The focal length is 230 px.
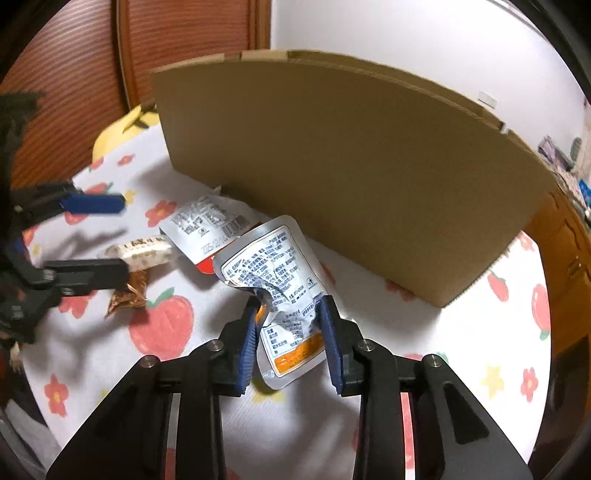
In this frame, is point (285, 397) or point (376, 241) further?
point (376, 241)

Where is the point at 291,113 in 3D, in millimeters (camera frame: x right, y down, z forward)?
(1, -68, 105)

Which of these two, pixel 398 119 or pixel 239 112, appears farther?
pixel 239 112

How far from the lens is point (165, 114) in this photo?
6.61 inches

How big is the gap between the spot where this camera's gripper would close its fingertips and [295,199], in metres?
0.071

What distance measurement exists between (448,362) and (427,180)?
11.8cm

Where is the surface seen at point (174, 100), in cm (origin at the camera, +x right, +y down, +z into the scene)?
(-9.7, -12.2, 14.6)

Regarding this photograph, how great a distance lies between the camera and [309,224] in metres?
0.162

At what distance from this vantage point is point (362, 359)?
7.0 centimetres

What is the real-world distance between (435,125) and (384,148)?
2.7cm

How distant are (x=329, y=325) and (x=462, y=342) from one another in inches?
4.58

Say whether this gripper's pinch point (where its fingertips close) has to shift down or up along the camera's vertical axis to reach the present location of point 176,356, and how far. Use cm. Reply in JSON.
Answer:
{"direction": "down", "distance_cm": 3.0}

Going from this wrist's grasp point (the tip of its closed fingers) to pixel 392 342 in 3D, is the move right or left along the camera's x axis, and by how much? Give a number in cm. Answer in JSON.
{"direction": "right", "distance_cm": 6.3}

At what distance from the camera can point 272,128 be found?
4.69 inches

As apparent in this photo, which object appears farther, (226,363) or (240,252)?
(240,252)

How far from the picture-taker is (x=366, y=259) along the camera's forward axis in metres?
0.150

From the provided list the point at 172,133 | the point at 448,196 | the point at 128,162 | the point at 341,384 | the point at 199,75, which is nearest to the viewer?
the point at 341,384

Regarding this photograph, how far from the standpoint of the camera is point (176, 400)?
0.094 m

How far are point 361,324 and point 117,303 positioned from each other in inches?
6.02

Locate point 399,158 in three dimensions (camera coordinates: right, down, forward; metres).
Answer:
(0.050, -0.039, 0.089)

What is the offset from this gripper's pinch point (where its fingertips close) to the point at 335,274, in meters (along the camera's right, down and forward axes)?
(0.031, -0.016, 0.024)

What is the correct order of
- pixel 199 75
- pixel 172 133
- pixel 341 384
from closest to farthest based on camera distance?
pixel 341 384 < pixel 199 75 < pixel 172 133

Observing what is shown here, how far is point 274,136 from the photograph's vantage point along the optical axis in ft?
0.402

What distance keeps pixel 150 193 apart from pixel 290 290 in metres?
0.192

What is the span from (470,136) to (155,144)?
37.9cm

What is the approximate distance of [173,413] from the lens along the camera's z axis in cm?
8.8

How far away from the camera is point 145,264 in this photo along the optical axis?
0.125 meters
